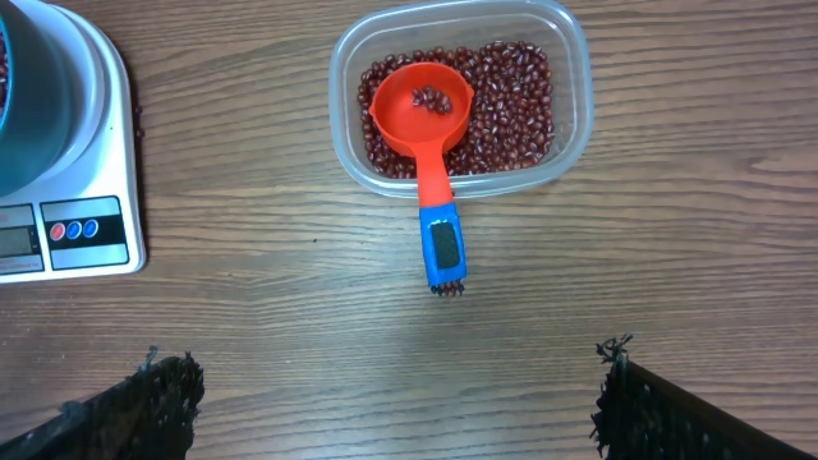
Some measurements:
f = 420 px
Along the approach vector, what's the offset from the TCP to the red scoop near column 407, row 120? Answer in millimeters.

Around 228 mm.

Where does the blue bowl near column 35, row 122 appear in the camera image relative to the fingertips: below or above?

Above.

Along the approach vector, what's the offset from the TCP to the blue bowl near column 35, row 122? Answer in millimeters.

Around 195 mm.

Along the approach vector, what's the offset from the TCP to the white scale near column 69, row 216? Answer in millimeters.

Around 228 mm.

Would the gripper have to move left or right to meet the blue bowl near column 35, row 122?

Left.

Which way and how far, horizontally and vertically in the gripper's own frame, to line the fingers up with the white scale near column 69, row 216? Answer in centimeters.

Left: 26.9 cm and down: 5.7 cm.

